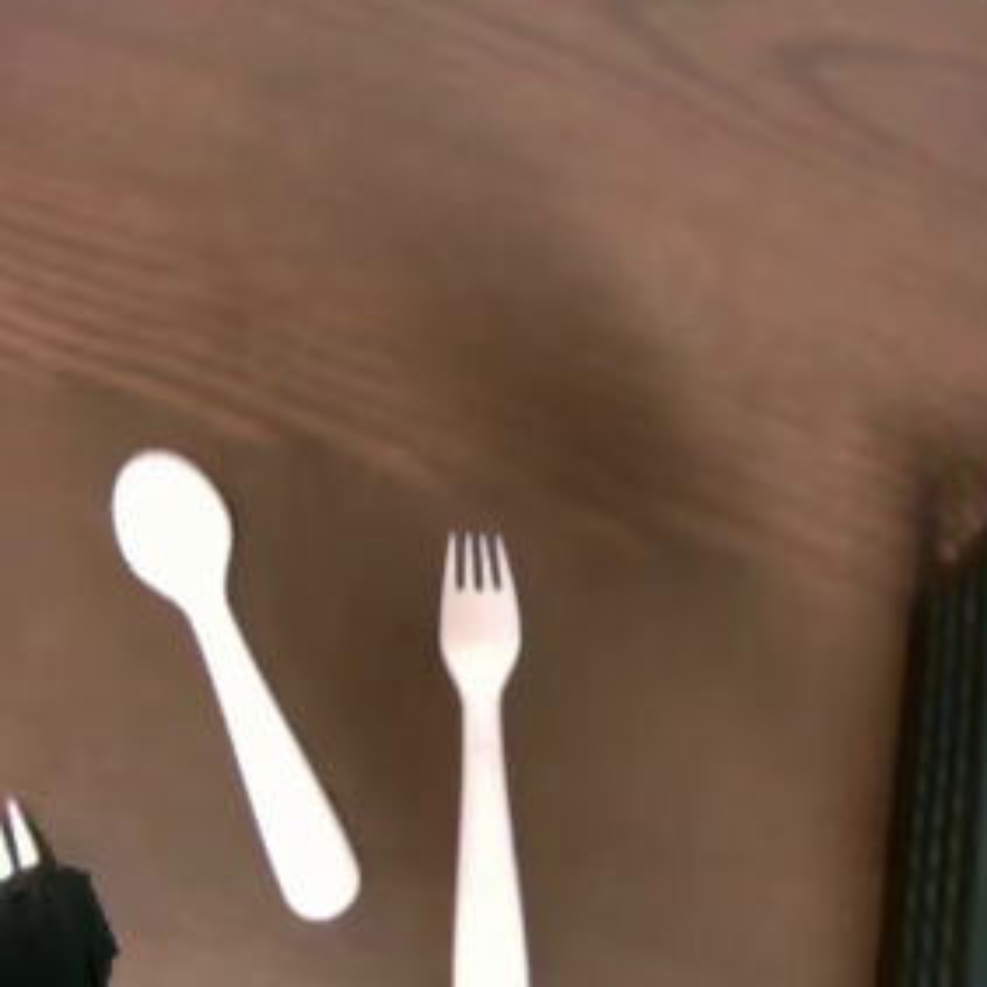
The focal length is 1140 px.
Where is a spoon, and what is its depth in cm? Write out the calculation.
Pixel: (169, 512)
Edge pixels: (140, 457), (349, 904)
Size in pixels = √((349 − 140)² + (904 − 457)²) = 493 px
True size ≈ 15.7 cm
Distance = focal length × true size / size in pixels = 1140 × 15.7 / 493 = 36.3 cm
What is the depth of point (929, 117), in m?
0.510
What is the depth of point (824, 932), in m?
0.363
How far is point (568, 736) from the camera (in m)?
0.369
